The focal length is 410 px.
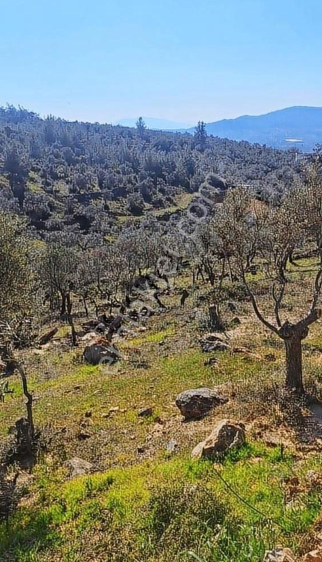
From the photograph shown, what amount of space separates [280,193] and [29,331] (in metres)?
34.5

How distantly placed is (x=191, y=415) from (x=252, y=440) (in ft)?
9.24

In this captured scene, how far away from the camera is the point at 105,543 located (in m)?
6.53

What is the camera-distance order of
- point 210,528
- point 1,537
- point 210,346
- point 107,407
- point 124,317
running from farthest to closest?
point 124,317
point 210,346
point 107,407
point 1,537
point 210,528

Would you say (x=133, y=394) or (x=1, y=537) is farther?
(x=133, y=394)

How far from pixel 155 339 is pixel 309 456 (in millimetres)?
17162

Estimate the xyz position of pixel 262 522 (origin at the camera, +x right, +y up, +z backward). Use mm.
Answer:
(1462, -3463, -5866)

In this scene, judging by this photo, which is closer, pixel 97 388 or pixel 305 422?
pixel 305 422

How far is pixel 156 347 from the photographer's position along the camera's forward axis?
74.5ft

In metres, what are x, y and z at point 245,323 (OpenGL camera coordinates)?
(4.97, -2.52, -24.05)

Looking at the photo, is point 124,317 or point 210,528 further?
point 124,317

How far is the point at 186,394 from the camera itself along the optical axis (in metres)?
12.3

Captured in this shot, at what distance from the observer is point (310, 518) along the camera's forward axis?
5465mm

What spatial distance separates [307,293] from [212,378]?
58.5 ft

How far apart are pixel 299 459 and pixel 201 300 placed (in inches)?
1007

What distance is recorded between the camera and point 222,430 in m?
9.29

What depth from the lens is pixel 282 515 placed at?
19.1ft

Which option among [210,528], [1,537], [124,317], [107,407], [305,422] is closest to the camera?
[210,528]

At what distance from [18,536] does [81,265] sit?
37379 millimetres

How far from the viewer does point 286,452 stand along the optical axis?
8.68 metres

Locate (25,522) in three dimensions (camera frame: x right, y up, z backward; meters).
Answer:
(-2.71, -4.86, -8.32)

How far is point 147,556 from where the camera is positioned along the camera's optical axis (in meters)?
5.85

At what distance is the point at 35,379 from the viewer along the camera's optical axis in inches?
836
